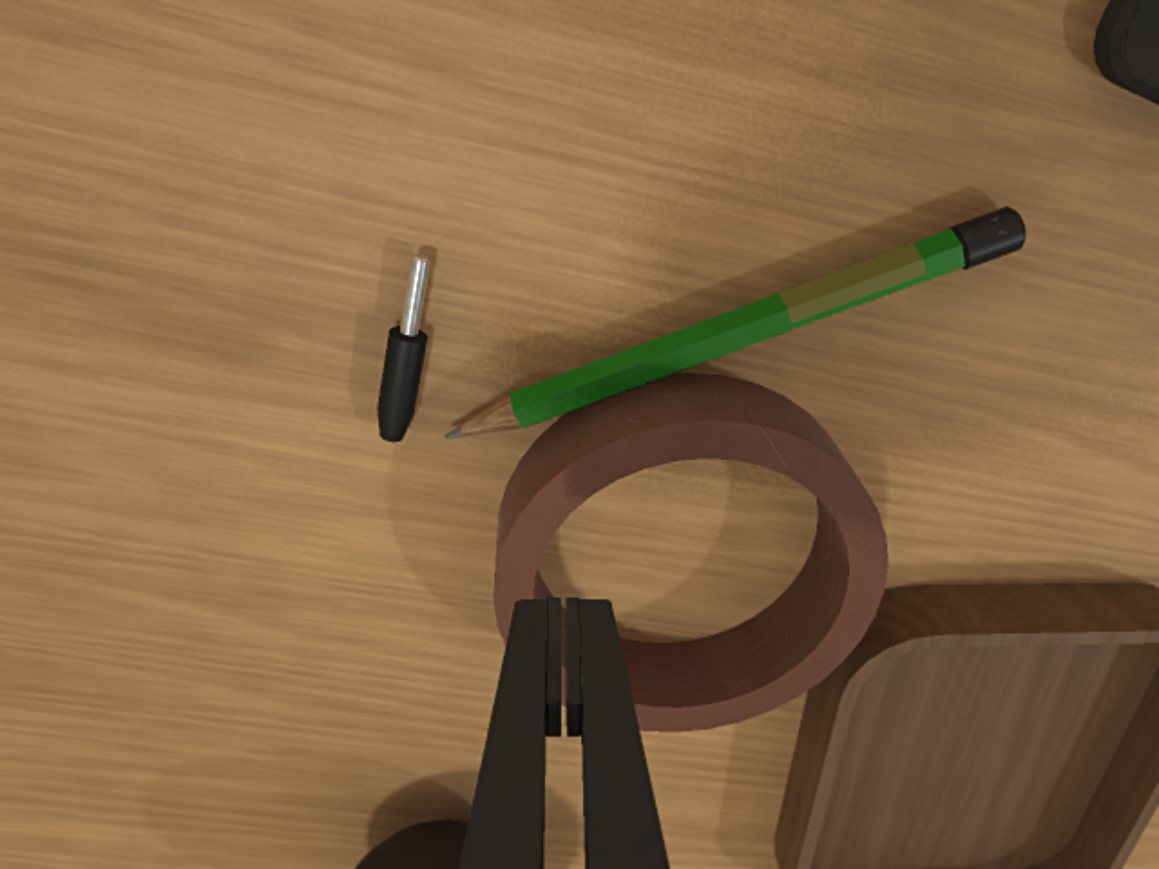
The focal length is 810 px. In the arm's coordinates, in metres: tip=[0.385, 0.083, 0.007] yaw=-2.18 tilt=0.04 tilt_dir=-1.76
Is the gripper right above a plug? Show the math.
Plug: pixel (404, 359)
Going straight down, the gripper lands at: (556, 501)
Error right in the image ≈ -0.033 m
Error up in the image ≈ 0.028 m
Image right, in the arm's axes = (cos(yaw), sin(yaw)) = (cos(-2.18), sin(-2.18)) = (-0.572, -0.820)
Image up, in the arm's axes = (-sin(yaw), cos(yaw)) = (0.820, -0.572)
Move = error right × image right + error up × image up = -0.033 × (-0.572, -0.820) + 0.028 × (0.820, -0.572) = (0.042, 0.011) m
Target = tip + move = (0.385, 0.083) + (0.042, 0.011) = (0.427, 0.094) m
Length of the move = √(0.042² + 0.011²) = 0.043 m
Lined up (within 0.02 m)? 0.043 ≥ 0.02, so no
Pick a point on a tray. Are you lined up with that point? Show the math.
Tray: pixel (982, 734)
Going straight down, the gripper lands at: (556, 501)
Error right in the image ≈ 0.134 m
Error up in the image ≈ -0.106 m
Image right, in the arm's axes = (cos(yaw), sin(yaw)) = (cos(-2.18), sin(-2.18)) = (-0.572, -0.820)
Image up, in the arm's axes = (-sin(yaw), cos(yaw)) = (0.820, -0.572)
Move = error right × image right + error up × image up = 0.134 × (-0.572, -0.820) + (-0.106) × (0.820, -0.572) = (-0.164, -0.049) m
Target = tip + move = (0.385, 0.083) + (-0.164, -0.049) = (0.221, 0.034) m
Length of the move = √((-0.164)² + (-0.049)²) = 0.171 m
Lined up (within 0.02 m)? 0.171 ≥ 0.02, so no
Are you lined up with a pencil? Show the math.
Pencil: pixel (756, 323)
Going straight down, the gripper lands at: (556, 501)
Error right in the image ≈ 0.044 m
Error up in the image ≈ 0.035 m
Image right, in the arm's axes = (cos(yaw), sin(yaw)) = (cos(-2.18), sin(-2.18)) = (-0.572, -0.820)
Image up, in the arm's axes = (-sin(yaw), cos(yaw)) = (0.820, -0.572)
Move = error right × image right + error up × image up = 0.044 × (-0.572, -0.820) + 0.035 × (0.820, -0.572) = (0.004, -0.056) m
Target = tip + move = (0.385, 0.083) + (0.004, -0.056) = (0.389, 0.027) m
Length of the move = √(0.004² + (-0.056)²) = 0.056 m
Lined up (within 0.02 m)? 0.056 ≥ 0.02, so no
